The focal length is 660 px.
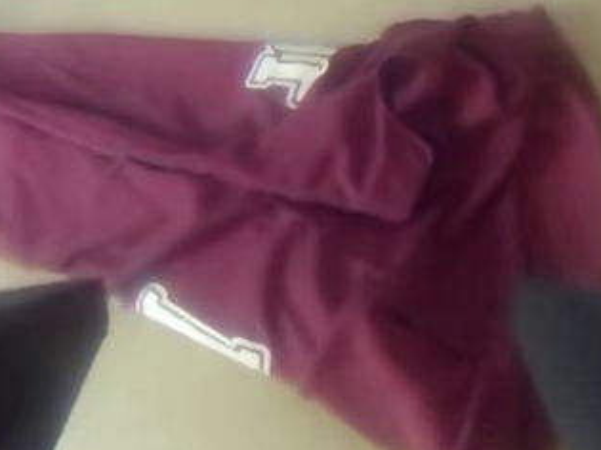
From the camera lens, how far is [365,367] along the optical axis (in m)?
0.289

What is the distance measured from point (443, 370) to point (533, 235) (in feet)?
0.274

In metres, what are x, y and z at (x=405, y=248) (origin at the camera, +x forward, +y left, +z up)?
(0.326, -0.052, -0.012)

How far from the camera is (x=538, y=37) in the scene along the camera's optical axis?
1.160 ft

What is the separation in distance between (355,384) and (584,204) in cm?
14.6

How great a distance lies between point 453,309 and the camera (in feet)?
1.032

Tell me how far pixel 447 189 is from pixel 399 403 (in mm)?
117

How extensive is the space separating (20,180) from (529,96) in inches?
14.13

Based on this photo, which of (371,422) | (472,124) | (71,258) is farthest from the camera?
(71,258)

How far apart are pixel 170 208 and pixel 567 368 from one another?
0.322 m

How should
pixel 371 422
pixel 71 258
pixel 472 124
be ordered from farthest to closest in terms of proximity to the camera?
1. pixel 71 258
2. pixel 472 124
3. pixel 371 422

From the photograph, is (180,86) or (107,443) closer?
(107,443)

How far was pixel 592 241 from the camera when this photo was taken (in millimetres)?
305

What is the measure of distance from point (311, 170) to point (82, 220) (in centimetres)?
16.6

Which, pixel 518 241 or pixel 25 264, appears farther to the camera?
pixel 25 264

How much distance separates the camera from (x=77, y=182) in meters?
0.435

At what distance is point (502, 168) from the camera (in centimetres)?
33.2

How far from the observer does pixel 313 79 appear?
1.298 feet

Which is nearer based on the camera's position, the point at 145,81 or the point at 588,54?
the point at 588,54

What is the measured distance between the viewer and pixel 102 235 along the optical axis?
1.351 ft

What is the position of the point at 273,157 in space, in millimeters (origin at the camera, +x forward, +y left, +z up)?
(376, 15, 39)

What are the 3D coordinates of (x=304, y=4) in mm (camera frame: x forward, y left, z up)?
(452, -2, 157)

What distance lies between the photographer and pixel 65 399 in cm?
9.8
